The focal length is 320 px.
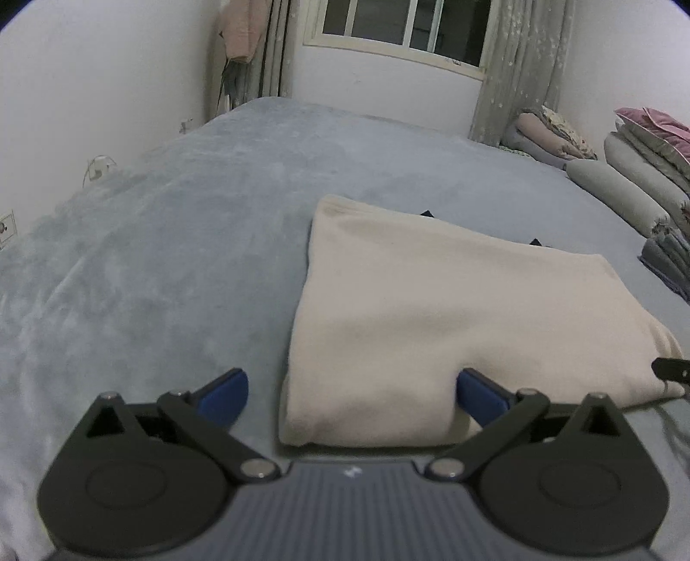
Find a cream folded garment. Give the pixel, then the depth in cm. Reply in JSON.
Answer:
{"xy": [432, 310], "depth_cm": 17.5}

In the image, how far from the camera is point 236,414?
12.1 centimetres

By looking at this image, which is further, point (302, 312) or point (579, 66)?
point (579, 66)

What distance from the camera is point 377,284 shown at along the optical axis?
0.678 ft

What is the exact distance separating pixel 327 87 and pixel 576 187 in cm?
182.2

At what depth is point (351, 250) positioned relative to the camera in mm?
240

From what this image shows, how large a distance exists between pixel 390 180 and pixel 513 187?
35.9cm

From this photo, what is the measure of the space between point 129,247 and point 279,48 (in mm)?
2230

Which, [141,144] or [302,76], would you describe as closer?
[141,144]

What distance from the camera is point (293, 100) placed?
1.165 m

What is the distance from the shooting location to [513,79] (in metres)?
1.805

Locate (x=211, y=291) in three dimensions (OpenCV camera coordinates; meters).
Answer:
(-0.092, -0.004, 0.194)

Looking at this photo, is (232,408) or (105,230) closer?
(232,408)

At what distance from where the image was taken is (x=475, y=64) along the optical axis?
2002mm

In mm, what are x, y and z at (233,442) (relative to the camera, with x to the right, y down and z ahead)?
(-29, 35, 69)

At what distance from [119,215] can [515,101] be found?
266.4 cm

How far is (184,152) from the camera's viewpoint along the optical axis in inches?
16.63

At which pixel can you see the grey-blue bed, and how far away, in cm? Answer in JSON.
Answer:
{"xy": [173, 260], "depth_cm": 20.8}

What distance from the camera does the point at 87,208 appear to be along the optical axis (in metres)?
0.240

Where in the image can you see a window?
(401, 25)
